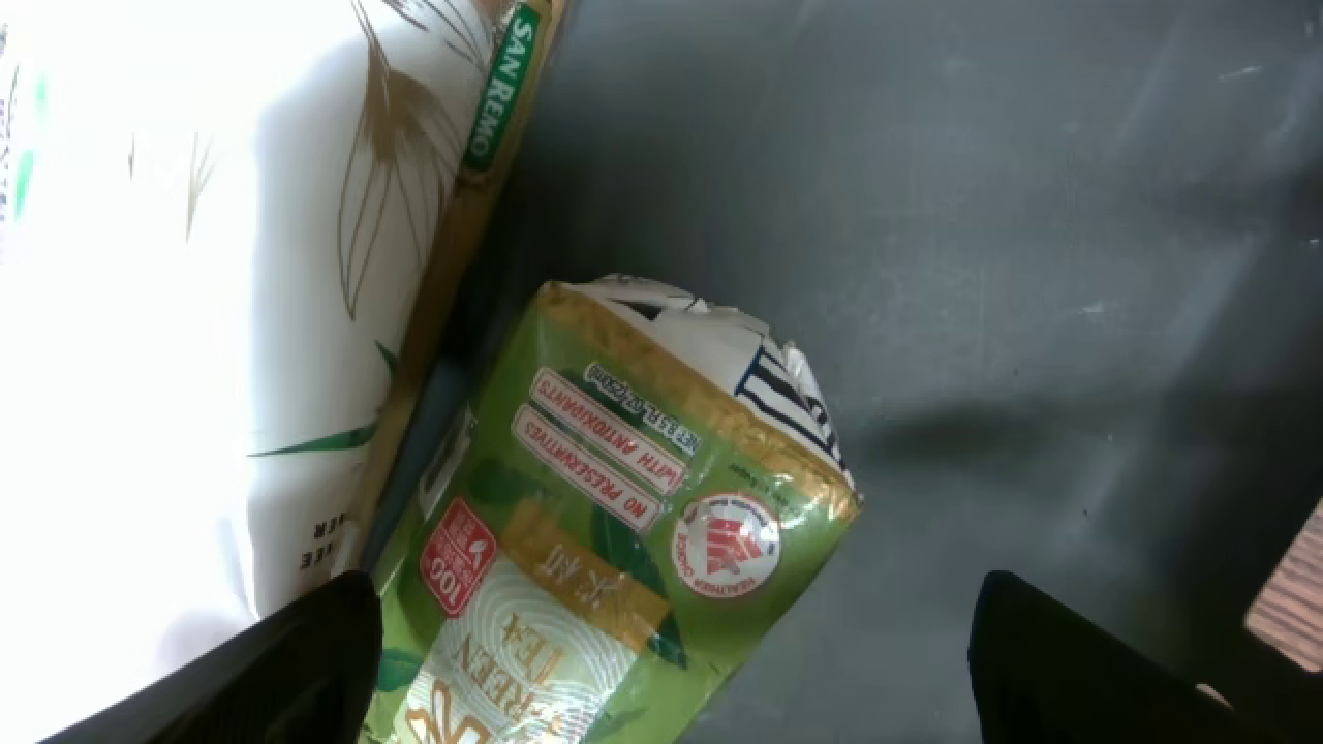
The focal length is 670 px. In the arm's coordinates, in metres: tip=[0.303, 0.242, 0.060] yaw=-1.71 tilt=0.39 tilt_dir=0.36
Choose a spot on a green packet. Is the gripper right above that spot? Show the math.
Green packet: at (635, 507)
Where the gripper would land: (657, 611)
Offset right in the picture ~ -0.003 m
Offset up in the picture ~ 0.016 m
Picture right, in the arm's axes = (cos(yaw), sin(yaw)) = (cos(-1.71), sin(-1.71)) = (-0.139, -0.990)
Picture up, in the arm's axes = (-sin(yaw), cos(yaw)) = (0.990, -0.139)
Move = offset right * picture right + offset up * picture up = -0.003 * (-0.139, -0.990) + 0.016 * (0.990, -0.139) = (0.016, 0.001) m
Goal = tip + move = (0.303, 0.242) + (0.016, 0.001) = (0.319, 0.243) m
Length of the move = sqrt(0.016**2 + 0.001**2) = 0.016 m
Lined up (within 0.02 m)? 0.016 < 0.02, so yes
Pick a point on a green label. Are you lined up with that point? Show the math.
Green label: at (503, 89)
Where the gripper would land: (657, 611)
Offset right in the picture ~ -0.031 m
Offset up in the picture ~ 0.077 m
Picture right, in the arm's axes = (cos(yaw), sin(yaw)) = (cos(-1.71), sin(-1.71)) = (-0.139, -0.990)
Picture up, in the arm's axes = (-sin(yaw), cos(yaw)) = (0.990, -0.139)
Move = offset right * picture right + offset up * picture up = -0.031 * (-0.139, -0.990) + 0.077 * (0.990, -0.139) = (0.081, 0.020) m
Goal = tip + move = (0.303, 0.242) + (0.081, 0.020) = (0.384, 0.262) m
Length of the move = sqrt(0.081**2 + 0.020**2) = 0.083 m
Lined up (within 0.02 m)? 0.083 >= 0.02, so no
